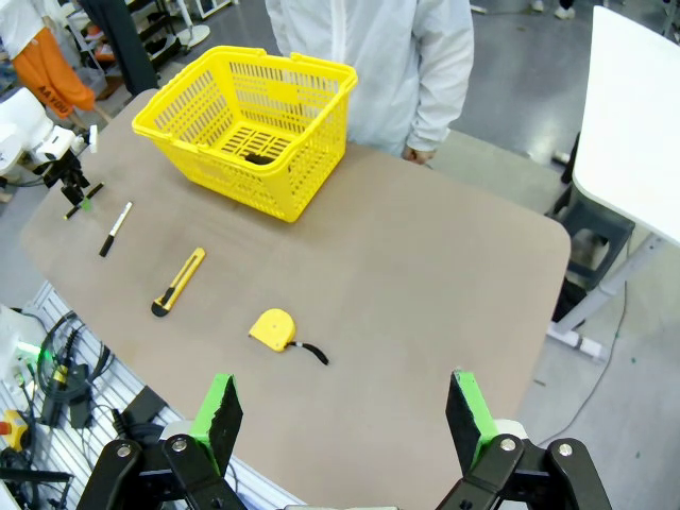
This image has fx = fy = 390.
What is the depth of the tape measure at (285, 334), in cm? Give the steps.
Physical size ≈ 12.2 cm
Edges: (259, 318), (328, 361)
Apparent size = √((328 - 259)² + (361 - 318)²) = 81 px
Distance = focal length · physical size / apparent size = 390 · 12.2 / 81 = 58.7 cm
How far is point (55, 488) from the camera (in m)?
0.611
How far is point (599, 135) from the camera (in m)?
0.723
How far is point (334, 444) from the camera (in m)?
0.499
